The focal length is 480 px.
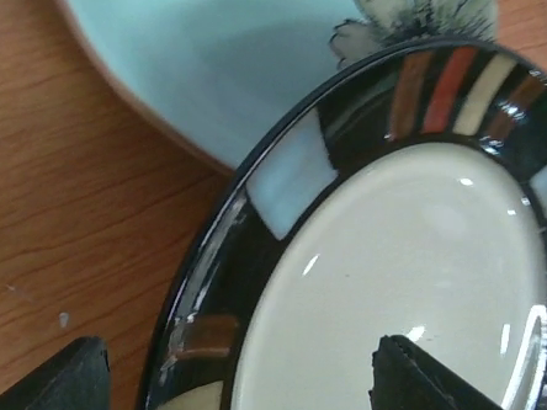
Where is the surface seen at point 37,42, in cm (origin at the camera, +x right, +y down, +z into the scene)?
(-7.1, -4.9, 13.8)

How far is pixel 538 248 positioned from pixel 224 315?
150 millimetres

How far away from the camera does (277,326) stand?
0.467ft

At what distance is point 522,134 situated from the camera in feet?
0.600

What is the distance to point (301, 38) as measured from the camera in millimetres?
181

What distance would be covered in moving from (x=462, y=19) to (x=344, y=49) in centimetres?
6.7

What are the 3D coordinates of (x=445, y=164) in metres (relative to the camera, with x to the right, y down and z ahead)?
(0.060, -0.014, 0.173)

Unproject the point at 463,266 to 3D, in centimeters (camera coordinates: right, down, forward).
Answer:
(7.4, 2.4, 19.6)

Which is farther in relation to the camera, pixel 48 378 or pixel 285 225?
pixel 285 225

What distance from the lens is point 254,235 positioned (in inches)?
4.85

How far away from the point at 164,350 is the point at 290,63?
0.371 feet

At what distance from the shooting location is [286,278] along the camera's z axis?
0.140 meters

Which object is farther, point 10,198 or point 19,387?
point 10,198

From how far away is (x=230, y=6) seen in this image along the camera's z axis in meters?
0.165

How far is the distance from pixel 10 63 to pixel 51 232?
0.168ft

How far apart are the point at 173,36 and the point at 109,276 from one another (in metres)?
0.078

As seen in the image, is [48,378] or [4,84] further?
[4,84]

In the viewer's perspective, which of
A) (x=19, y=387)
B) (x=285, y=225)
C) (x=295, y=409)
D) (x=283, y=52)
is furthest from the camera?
(x=283, y=52)

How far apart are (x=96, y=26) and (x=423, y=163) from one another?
0.366 feet

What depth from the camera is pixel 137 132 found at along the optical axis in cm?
15.3

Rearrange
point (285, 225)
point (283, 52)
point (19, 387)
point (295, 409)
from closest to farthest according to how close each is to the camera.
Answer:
point (19, 387) → point (285, 225) → point (295, 409) → point (283, 52)

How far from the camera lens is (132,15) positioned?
0.457 feet

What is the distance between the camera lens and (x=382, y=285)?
0.563 feet
